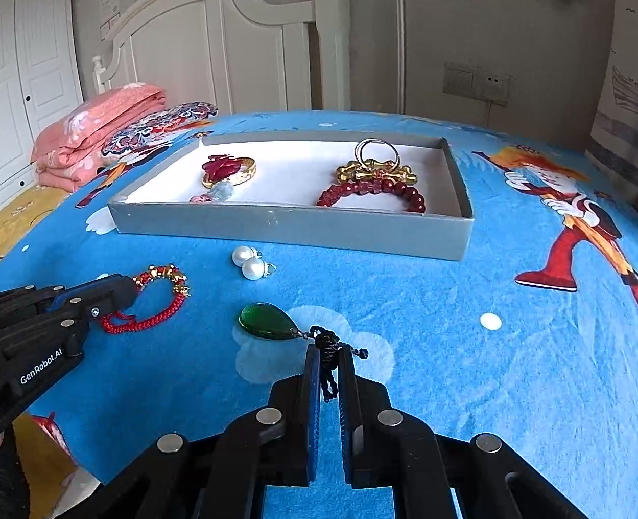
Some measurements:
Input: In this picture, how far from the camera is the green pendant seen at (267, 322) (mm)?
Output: around 159 millimeters
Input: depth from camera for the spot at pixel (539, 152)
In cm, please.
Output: around 39 centimeters
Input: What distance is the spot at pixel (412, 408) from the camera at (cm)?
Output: around 12 centimeters
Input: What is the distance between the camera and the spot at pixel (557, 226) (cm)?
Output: around 22 centimeters
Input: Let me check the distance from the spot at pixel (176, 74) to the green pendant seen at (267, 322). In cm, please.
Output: around 131 centimeters
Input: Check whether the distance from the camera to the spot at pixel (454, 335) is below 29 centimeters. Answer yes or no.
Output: yes
